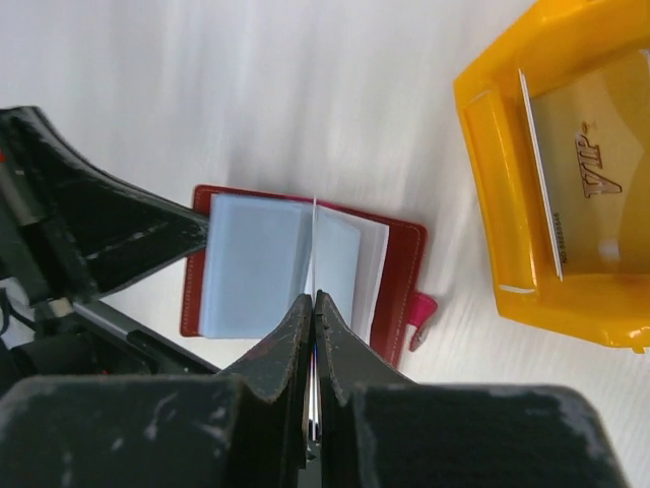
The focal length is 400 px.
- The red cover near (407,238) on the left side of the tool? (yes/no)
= No
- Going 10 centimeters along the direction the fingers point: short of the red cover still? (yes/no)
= No
